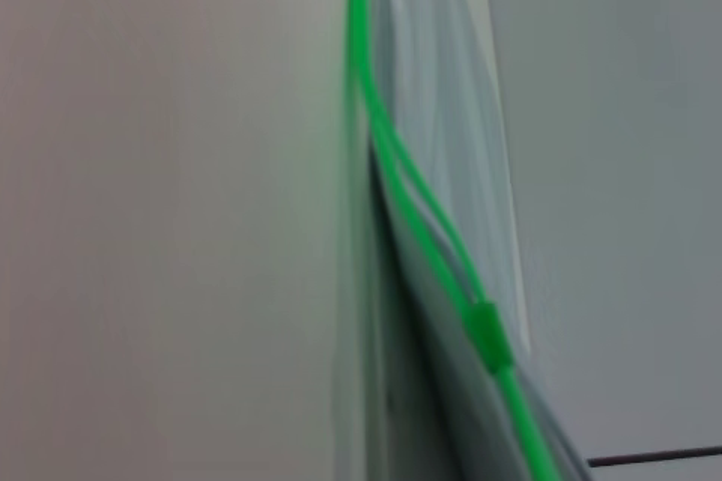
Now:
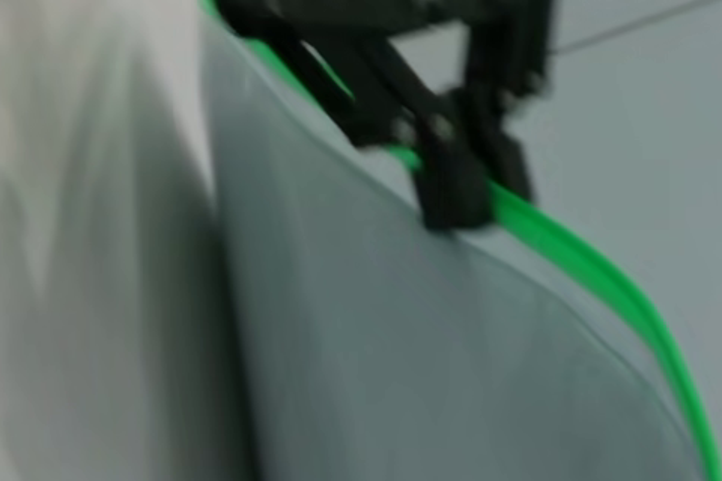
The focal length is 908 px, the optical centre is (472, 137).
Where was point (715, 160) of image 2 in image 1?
out of view
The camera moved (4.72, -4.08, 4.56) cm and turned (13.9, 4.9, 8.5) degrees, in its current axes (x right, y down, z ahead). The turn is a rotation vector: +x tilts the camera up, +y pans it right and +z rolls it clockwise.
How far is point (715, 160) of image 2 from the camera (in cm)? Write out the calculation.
Same point in image 1: out of view, so can't triangulate
Depth ~ 52.0 cm
